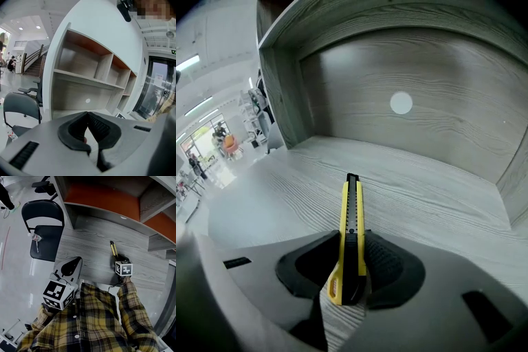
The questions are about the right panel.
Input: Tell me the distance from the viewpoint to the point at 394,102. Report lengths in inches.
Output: 7.6
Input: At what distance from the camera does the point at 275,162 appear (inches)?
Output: 10.5
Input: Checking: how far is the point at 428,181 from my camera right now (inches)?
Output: 6.5
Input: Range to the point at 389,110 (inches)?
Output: 8.3
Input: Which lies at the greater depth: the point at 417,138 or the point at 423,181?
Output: point at 417,138
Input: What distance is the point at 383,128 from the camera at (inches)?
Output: 9.7
